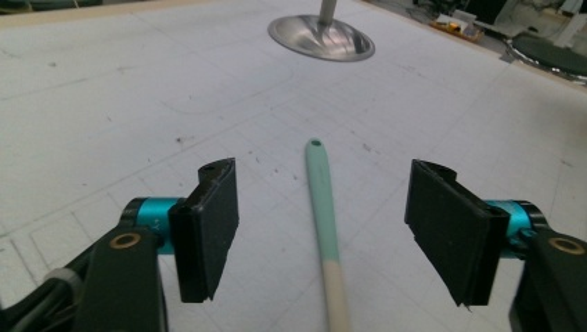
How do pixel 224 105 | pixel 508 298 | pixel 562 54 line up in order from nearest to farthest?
pixel 508 298, pixel 224 105, pixel 562 54

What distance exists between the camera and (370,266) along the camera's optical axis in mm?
165

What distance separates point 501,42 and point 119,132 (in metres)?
3.605

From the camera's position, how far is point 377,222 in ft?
0.621

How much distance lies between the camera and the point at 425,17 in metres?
2.940

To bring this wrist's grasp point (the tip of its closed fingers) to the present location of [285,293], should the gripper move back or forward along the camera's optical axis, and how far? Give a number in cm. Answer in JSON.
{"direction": "forward", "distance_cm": 3.4}

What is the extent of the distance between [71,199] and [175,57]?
19.1cm

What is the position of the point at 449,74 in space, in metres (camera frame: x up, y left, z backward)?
(0.119, -0.205, -0.390)

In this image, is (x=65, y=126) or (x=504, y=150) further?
(x=504, y=150)

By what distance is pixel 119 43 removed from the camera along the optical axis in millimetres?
310

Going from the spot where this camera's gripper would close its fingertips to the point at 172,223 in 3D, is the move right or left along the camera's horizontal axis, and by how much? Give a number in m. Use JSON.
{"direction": "left", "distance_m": 0.039}

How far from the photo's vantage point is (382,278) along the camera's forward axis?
6.34 inches

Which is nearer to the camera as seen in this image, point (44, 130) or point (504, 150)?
point (44, 130)

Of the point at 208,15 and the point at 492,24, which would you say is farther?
the point at 492,24

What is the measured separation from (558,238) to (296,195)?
0.140 metres

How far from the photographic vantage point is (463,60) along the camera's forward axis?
43.7 centimetres

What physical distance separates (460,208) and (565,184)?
0.257 metres

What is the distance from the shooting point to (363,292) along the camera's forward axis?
0.154m

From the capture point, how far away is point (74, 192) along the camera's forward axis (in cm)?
17.0

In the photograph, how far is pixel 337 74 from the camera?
33.4 cm

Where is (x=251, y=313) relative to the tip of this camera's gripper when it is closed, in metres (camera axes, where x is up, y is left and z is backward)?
(-0.062, 0.030, -0.025)

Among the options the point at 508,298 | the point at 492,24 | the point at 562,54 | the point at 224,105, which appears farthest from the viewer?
the point at 492,24

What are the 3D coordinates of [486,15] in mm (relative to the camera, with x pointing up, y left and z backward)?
(1469, -1914, -2927)

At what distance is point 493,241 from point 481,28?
3.593 metres

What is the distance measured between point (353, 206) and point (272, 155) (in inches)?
2.70

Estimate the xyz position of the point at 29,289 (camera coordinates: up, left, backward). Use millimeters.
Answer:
(-54, 114, -129)

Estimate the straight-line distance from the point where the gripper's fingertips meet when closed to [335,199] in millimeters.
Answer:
88
